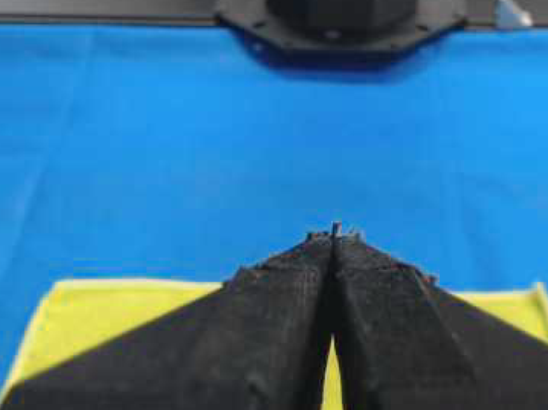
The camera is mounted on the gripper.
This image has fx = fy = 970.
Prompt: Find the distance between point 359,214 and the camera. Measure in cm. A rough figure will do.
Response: 58

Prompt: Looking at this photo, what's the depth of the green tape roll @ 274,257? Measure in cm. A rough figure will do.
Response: Not in this picture.

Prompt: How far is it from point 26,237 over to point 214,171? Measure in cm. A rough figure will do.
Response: 12

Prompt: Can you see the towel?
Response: Yes.

